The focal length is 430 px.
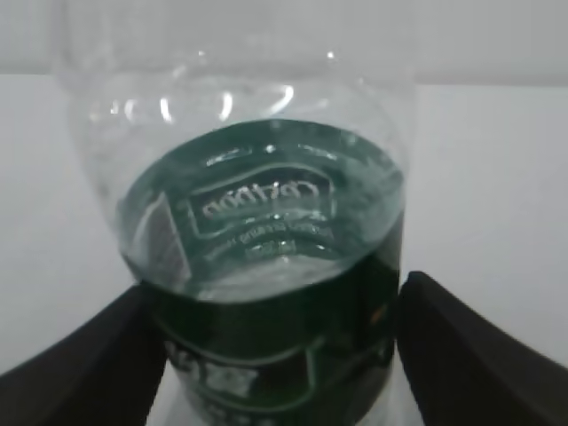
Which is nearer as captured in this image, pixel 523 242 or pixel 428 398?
pixel 428 398

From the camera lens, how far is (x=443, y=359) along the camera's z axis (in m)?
0.090

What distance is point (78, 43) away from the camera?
1.215 ft

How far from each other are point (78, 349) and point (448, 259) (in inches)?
5.76

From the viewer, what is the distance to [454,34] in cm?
32.5

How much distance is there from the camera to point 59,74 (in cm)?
38.5

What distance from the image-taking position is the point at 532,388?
67 mm

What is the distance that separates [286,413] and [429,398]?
3.3cm

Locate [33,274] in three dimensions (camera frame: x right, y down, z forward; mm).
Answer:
(-110, 34, 190)

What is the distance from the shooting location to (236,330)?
7.5 centimetres

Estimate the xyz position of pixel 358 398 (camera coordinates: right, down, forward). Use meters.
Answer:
(0.016, 0.045, 0.098)

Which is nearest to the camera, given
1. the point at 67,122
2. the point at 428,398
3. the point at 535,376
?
the point at 535,376

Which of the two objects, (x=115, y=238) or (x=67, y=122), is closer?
(x=115, y=238)

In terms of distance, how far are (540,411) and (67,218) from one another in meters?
0.216

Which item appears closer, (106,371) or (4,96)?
(106,371)

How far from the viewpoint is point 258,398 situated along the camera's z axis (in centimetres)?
8.6

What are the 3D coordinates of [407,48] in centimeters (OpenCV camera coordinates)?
(9.3, -11.4, 33.6)

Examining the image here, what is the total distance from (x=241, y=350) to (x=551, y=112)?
278mm

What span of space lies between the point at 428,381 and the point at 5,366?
0.144m

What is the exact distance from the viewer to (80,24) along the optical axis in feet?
1.183

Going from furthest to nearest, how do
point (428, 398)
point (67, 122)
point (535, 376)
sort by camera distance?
point (67, 122)
point (428, 398)
point (535, 376)

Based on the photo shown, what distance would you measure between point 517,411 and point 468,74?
32.3 cm

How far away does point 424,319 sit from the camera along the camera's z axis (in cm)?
9.9
